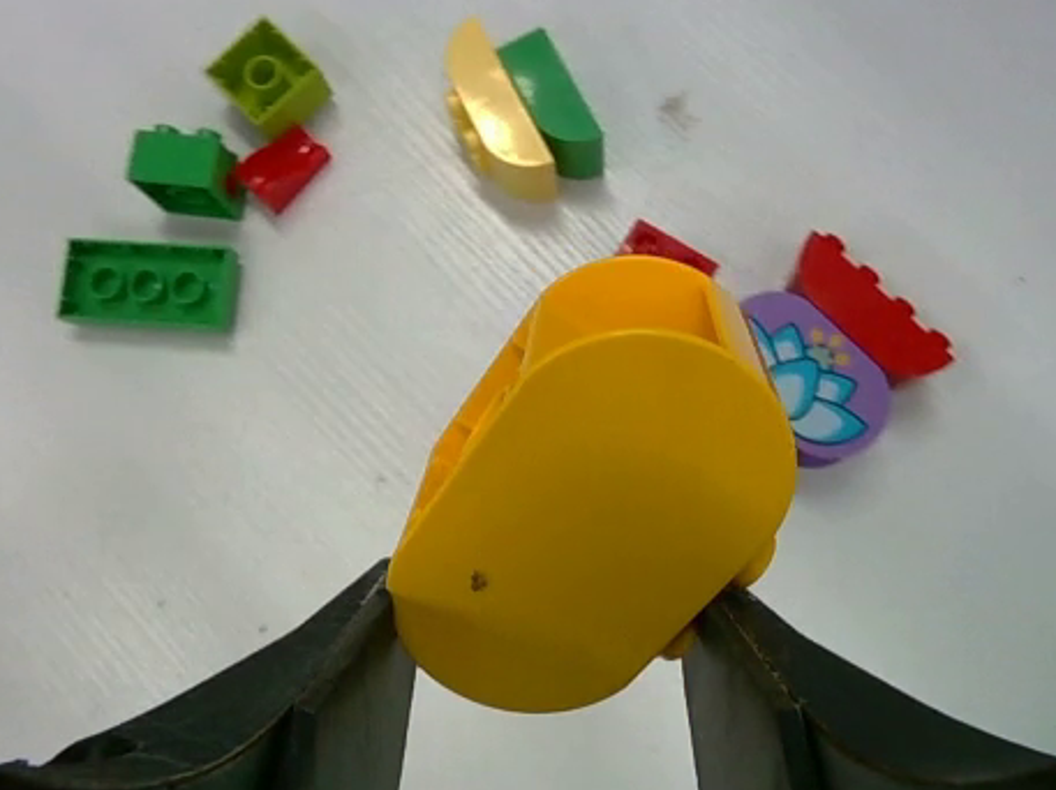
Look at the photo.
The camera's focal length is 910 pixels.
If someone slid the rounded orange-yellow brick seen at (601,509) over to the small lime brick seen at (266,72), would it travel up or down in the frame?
up
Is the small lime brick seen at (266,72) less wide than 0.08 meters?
yes
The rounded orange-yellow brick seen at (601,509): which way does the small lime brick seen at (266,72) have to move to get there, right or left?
right
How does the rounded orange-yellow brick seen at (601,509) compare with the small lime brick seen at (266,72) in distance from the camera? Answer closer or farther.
closer
